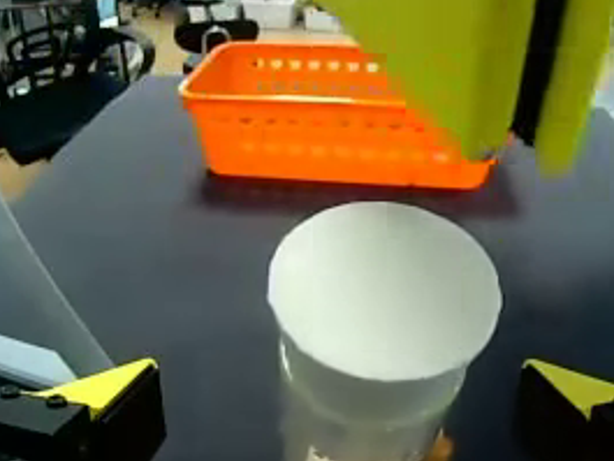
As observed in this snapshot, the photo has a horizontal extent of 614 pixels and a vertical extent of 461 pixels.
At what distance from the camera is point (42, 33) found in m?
1.46

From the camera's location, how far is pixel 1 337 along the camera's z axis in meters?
0.28

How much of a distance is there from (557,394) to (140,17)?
4547 millimetres

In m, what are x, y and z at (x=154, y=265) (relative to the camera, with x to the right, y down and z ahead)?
(-0.118, 0.028, 0.368)

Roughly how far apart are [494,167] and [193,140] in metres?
0.32

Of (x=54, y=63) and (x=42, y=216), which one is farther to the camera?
(x=54, y=63)

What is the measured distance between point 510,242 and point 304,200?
0.18 m

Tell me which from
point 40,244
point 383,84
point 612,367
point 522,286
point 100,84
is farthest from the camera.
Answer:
point 100,84

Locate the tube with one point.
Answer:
[383,302]

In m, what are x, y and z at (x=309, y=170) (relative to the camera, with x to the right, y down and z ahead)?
(0.002, -0.054, 0.444)

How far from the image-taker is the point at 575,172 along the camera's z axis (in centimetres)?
46.6

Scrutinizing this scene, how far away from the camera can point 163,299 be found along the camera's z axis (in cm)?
33.9

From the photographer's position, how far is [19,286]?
0.686 ft

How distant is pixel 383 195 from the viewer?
43.6 cm

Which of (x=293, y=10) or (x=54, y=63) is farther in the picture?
(x=293, y=10)

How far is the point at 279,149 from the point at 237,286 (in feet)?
0.46

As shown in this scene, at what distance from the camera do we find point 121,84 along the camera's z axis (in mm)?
1459

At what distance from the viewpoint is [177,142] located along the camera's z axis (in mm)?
516
